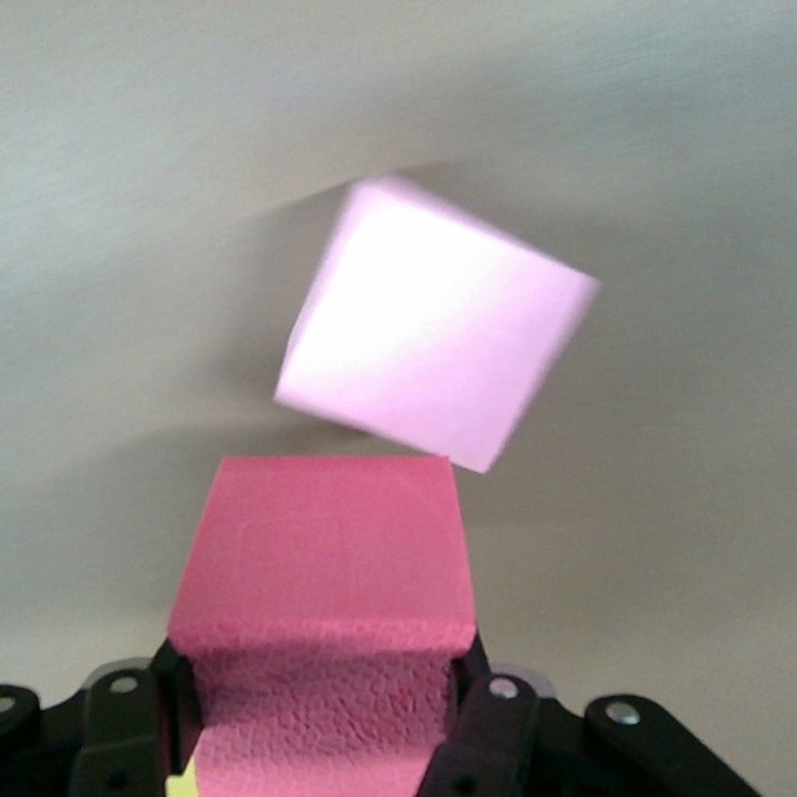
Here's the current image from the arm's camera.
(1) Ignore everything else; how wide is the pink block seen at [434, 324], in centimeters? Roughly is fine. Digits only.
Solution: 6
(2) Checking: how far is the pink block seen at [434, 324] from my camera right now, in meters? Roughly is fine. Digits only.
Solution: 0.16
